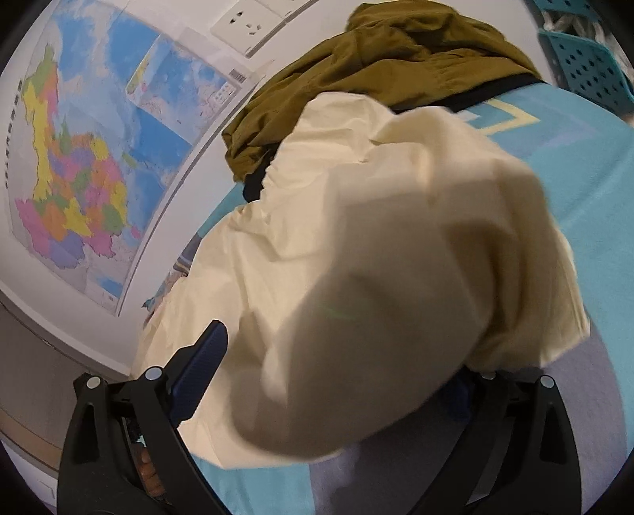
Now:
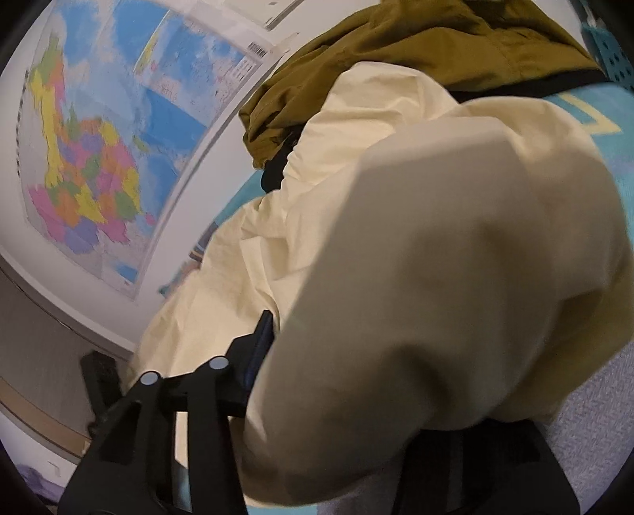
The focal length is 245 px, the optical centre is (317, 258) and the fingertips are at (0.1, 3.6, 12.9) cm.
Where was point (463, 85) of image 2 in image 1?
[402, 105]
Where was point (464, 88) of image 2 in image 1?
[403, 107]
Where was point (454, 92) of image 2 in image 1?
[395, 110]
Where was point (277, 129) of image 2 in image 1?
[256, 147]
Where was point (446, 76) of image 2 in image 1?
[387, 99]
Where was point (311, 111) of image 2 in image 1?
[285, 132]
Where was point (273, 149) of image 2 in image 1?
[252, 164]
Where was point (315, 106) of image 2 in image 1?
[288, 128]
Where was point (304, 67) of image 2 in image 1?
[279, 93]
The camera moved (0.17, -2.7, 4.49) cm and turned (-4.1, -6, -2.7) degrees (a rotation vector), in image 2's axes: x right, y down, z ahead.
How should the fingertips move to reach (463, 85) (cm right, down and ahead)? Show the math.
In image 1: (402, 105)
Lens distortion: too large to triangulate
Depth by eye ≈ 11.1 cm
Right of the camera ≈ 9.8 cm
Down from the camera ≈ -11.5 cm
Offset = (right, down, depth) - fingertips = (9.8, -11.5, 11.1) - (0.1, 3.6, 12.9) = (9.7, -15.1, -1.8) cm
If I closed now, would that point be between the fingertips? no
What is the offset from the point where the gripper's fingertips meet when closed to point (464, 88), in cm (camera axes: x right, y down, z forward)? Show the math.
In image 1: (403, 107)
Lens distortion: too large to triangulate
Depth by eye ≈ 11.2 cm
Right of the camera ≈ 9.8 cm
Down from the camera ≈ -11.4 cm
Offset = (right, down, depth) - fingertips = (9.8, -11.4, 11.2) - (0.1, 3.6, 12.9) = (9.7, -15.0, -1.7) cm
If I closed now, would that point be between the fingertips? no
